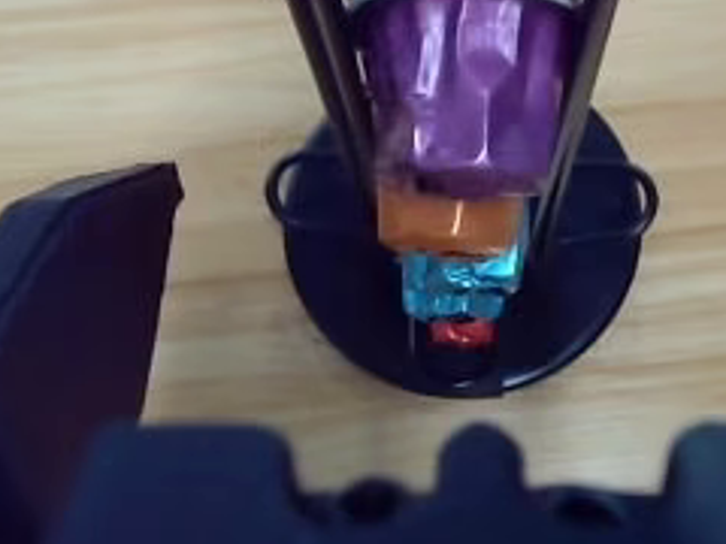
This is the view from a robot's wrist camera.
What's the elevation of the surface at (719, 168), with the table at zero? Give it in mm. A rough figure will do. 0
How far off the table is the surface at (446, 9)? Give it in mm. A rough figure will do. 170
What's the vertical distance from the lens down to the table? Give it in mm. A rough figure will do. 273
